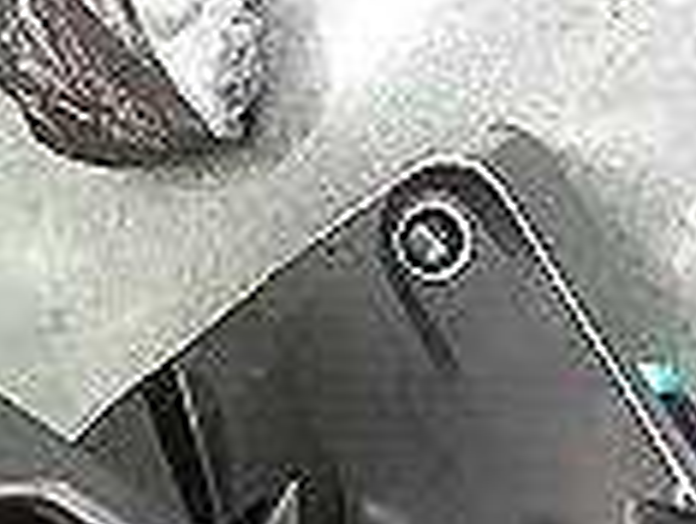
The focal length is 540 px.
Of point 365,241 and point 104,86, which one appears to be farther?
point 104,86

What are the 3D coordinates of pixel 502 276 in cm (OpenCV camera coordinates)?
(9.7, 0.9, 33.1)

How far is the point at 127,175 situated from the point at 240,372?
539mm

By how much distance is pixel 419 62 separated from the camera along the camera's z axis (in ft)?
2.074

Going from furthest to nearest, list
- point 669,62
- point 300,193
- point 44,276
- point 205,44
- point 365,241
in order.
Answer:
1. point 44,276
2. point 300,193
3. point 205,44
4. point 669,62
5. point 365,241

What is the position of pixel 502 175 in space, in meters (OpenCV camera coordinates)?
(0.100, -0.056, 0.340)

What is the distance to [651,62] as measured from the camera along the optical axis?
19.87 inches

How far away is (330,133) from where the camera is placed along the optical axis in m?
0.712

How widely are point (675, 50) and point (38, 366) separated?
4.149 ft

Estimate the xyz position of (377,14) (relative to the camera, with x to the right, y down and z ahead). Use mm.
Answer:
(37, -298, 650)

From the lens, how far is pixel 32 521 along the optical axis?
0.298 metres

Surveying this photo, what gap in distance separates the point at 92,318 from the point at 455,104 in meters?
0.802

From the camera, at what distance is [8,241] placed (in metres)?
1.169

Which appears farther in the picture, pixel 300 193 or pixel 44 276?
pixel 44 276

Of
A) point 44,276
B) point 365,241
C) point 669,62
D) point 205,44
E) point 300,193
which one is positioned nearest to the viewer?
point 365,241

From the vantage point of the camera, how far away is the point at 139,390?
0.577 meters

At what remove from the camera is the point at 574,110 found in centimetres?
54.9

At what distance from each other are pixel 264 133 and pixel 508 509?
1.936ft

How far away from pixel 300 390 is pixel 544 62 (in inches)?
16.49

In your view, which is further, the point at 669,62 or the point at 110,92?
the point at 110,92

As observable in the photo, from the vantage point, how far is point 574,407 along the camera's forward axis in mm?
311

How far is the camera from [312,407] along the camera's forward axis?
0.432 metres

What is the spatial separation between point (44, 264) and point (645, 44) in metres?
1.098
